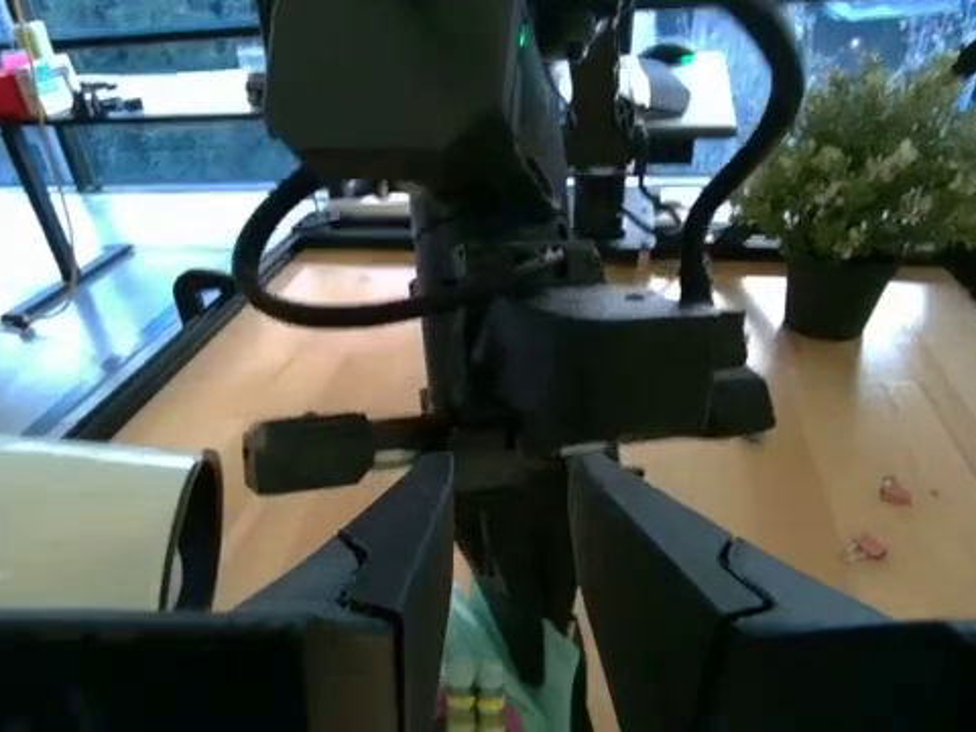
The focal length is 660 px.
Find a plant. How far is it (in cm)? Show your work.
Position in the image: (865, 173)
Edges: (860, 69), (875, 253)
Span in pixels = sqrt((875 - 860)^2 + (253 - 69)^2) = 185 px
Physical span ≈ 13.5 cm
Depth = focal length * physical span / span in pixels = 660 * 13.5 / 185 = 48.2 cm
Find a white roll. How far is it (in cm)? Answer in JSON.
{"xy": [9, 517], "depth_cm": 23.9}
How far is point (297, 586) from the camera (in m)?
0.063
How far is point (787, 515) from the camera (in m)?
0.407
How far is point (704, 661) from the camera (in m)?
0.061
